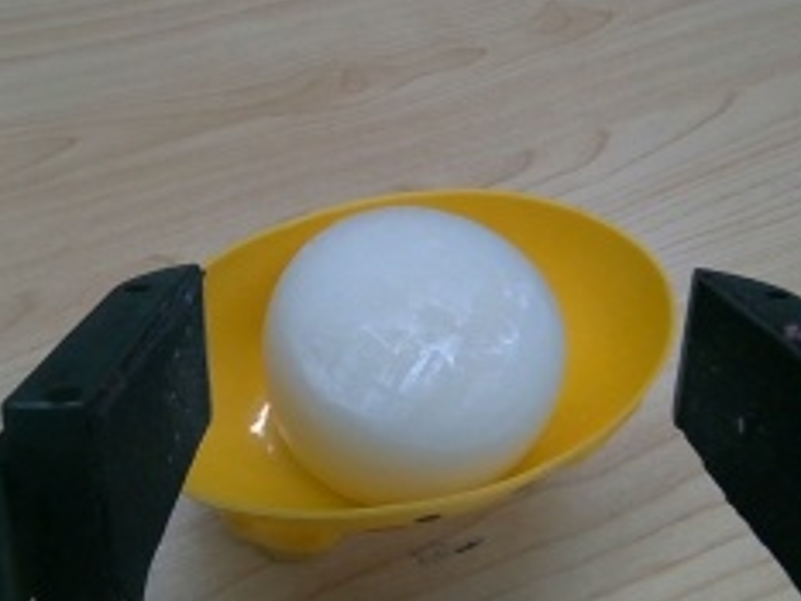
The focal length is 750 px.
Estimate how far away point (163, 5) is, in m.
0.305
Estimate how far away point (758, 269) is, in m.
0.252
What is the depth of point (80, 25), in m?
0.294
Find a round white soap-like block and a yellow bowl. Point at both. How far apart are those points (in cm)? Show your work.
Round white soap-like block: at (414, 321), depth ≈ 15.2 cm
Yellow bowl: at (314, 523), depth ≈ 14.1 cm
Difference in the image plane ≈ 4.3 cm
Depth difference = 15.2 − 14.1 = 1.1 cm
Total distance = √(difference in the image plane² + depth difference²) = √(4.3² + 1.1²) = 4.4 cm
